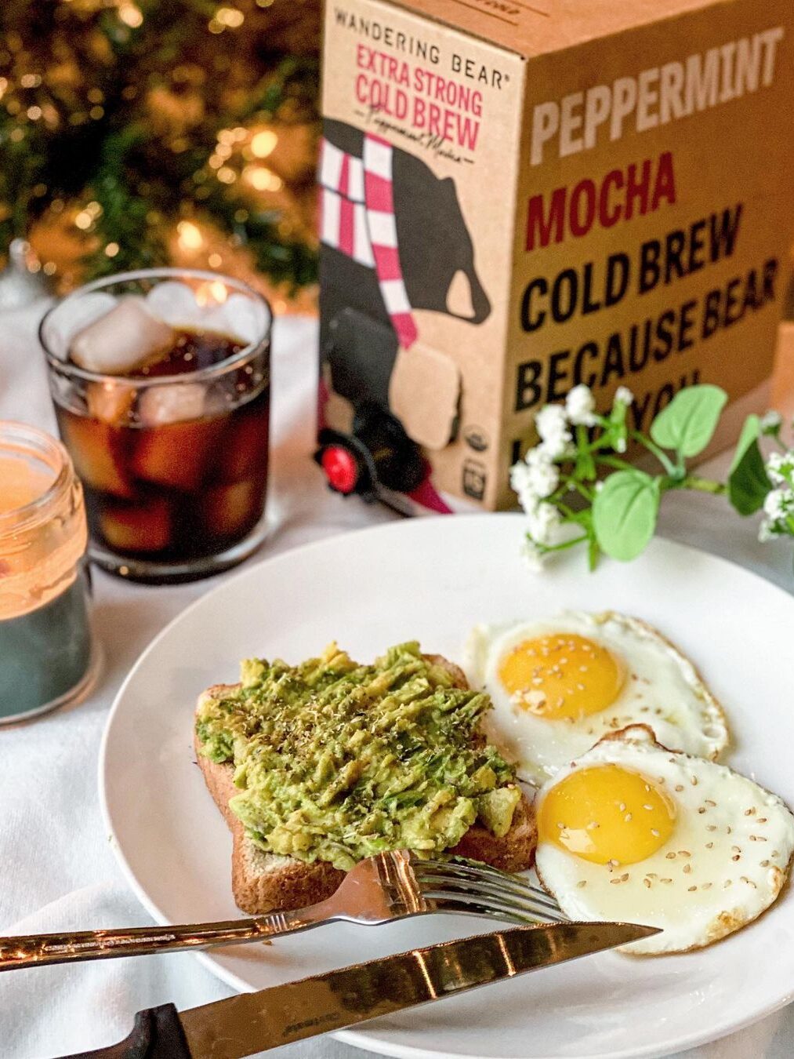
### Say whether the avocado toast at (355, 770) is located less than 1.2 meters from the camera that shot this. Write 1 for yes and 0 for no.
1

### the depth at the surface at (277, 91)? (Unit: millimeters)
878 millimeters

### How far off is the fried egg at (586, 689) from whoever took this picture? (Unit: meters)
0.673 meters

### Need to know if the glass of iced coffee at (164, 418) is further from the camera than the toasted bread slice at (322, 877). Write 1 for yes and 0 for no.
1

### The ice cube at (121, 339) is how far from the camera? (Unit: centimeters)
72.7 centimeters

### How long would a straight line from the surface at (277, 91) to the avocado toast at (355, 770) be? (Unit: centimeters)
40.1 centimeters

